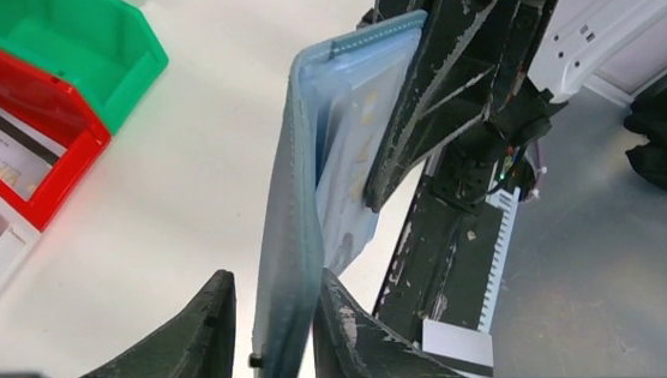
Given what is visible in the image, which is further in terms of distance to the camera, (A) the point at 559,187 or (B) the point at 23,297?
(A) the point at 559,187

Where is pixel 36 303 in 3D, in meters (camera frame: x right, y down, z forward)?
(-0.261, 0.100, 0.426)

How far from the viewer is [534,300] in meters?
0.631

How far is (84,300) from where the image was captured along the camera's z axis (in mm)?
443

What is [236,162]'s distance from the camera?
0.570m

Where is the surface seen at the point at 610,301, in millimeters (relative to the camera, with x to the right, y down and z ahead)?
(341, 141, 674)

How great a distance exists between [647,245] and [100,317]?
0.705 metres

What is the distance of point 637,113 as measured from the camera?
0.847m

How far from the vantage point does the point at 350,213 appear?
0.624 feet

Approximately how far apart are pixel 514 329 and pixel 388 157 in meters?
0.479

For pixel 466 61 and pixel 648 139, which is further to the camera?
pixel 648 139

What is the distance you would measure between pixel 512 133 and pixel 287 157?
21.06 inches

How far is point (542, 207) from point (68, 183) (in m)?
0.576

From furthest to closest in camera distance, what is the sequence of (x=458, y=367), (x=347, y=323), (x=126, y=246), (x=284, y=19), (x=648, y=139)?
(x=648, y=139) > (x=284, y=19) > (x=458, y=367) > (x=126, y=246) > (x=347, y=323)

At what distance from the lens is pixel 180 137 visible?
558 millimetres

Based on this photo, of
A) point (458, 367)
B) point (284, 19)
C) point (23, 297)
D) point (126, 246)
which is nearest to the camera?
point (23, 297)

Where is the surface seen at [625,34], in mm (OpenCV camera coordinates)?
(269, -143, 517)

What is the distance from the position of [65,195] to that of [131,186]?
0.071 meters

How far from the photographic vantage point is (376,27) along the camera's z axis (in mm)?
160

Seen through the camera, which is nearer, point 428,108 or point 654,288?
point 428,108

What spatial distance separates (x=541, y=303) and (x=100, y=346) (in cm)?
49.2

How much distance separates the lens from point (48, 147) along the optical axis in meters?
0.491

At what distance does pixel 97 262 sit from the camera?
463 millimetres
